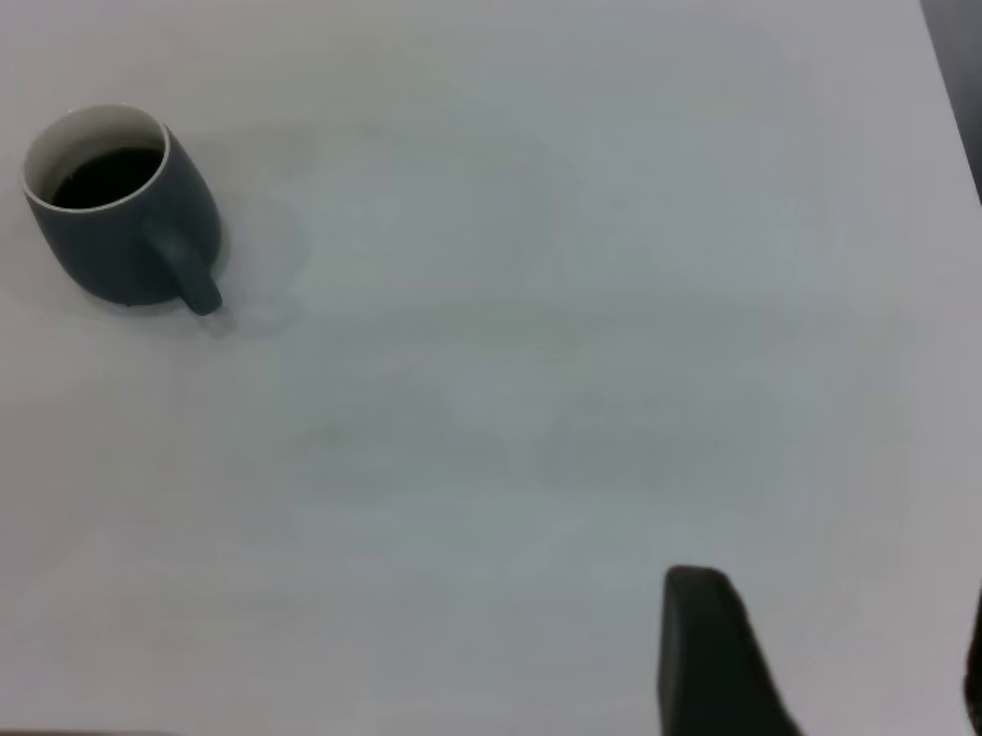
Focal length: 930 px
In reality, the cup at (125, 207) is 3.6 in wide.
